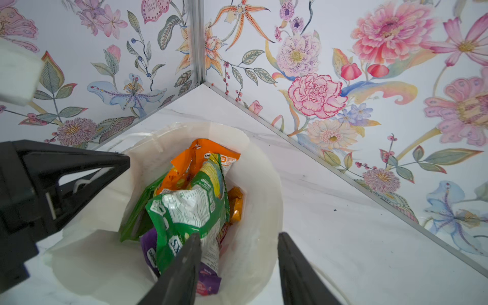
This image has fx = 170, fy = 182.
> How much space is there between your fingertips and the green packet at pixel (x=185, y=212)? Measure in centimeters.
12.8
